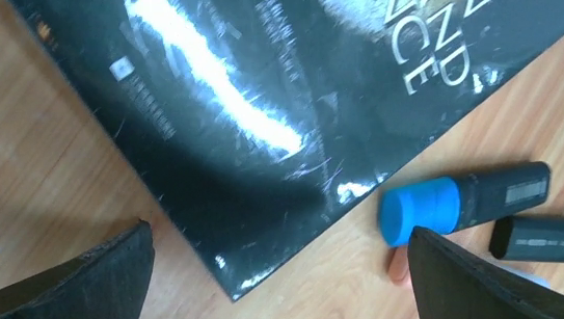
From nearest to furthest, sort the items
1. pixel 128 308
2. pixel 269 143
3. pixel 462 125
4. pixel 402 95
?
pixel 128 308
pixel 269 143
pixel 402 95
pixel 462 125

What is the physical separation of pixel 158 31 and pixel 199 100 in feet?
0.07

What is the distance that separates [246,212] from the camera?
5.83 inches

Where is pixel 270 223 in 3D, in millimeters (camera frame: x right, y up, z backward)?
(-4, -22, -153)

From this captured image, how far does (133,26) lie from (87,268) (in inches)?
2.53

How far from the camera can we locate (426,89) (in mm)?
171

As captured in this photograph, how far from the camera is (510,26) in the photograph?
185 mm

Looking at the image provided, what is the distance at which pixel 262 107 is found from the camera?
14.3cm

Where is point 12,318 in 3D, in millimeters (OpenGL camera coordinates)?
(-45, -26, -73)

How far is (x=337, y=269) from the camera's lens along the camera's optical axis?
0.636ft

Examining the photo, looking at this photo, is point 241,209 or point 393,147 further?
point 393,147

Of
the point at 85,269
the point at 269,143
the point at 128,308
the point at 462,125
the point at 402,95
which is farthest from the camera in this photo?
the point at 462,125

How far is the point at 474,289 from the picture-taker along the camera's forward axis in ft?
0.32

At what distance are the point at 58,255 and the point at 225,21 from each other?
0.09 m

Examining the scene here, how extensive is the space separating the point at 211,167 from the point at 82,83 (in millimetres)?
43

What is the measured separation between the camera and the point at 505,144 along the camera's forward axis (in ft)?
0.75

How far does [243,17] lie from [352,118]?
0.05 m

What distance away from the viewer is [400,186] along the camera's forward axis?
193 mm

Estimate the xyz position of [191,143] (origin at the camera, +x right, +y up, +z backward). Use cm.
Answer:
(-2.7, 0.5, -13.6)

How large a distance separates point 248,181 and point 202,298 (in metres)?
0.05

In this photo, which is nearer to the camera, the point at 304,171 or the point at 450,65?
the point at 304,171

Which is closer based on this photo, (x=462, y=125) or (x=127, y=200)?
(x=127, y=200)

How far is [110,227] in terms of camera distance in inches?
5.79
